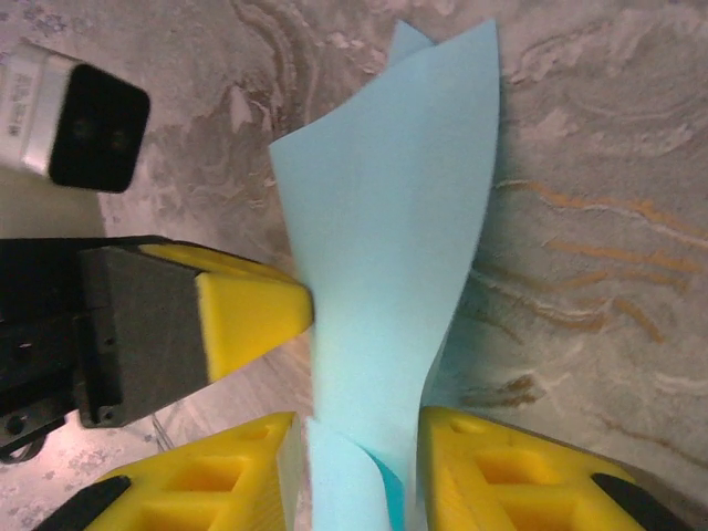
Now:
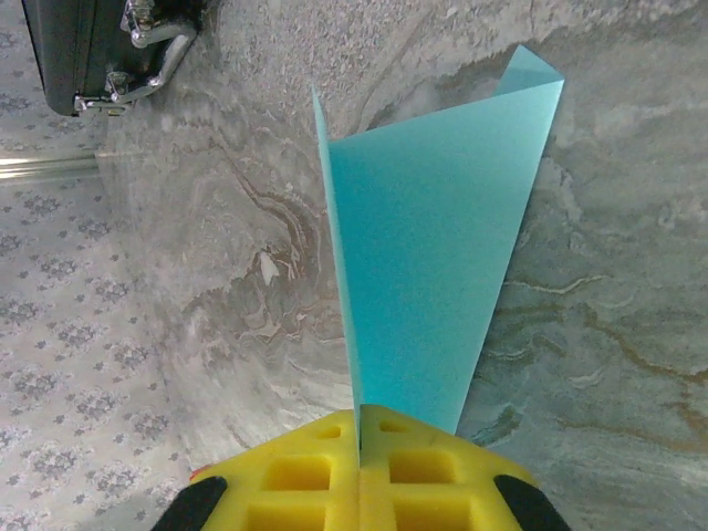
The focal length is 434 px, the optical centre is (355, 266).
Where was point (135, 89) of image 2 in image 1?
out of view
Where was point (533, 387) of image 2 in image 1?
[581, 365]
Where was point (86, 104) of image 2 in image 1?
out of view
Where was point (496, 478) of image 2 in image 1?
on the gripper
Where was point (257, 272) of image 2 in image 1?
[225, 114]
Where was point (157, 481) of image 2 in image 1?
hidden
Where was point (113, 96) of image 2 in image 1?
out of view
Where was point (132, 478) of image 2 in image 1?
hidden
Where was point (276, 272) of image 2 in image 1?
[248, 119]
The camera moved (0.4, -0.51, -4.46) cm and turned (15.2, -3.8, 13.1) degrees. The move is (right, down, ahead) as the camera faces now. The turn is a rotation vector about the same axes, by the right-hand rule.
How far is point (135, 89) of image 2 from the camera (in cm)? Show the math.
In image 1: out of view, so can't triangulate
Estimated depth ≈ 29.7 cm
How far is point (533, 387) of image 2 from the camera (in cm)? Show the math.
In image 1: (581, 365)
Lens distortion: small
Without the rotation = (581, 365) rotated by (-15.2, 3.8, -13.1) degrees = (674, 436)
Shift in x = 674 - 533 = 141 px
Pixels from centre = 674 - 355 = 319 px
Depth = (focal length × move right - pixels from centre × move ahead) / shift = (434 × 0.4 - 319 × (-4.46)) / 141 = (173.6 - (-1422.74)) / 141 = 1596.34 / 141 = 11.3 cm
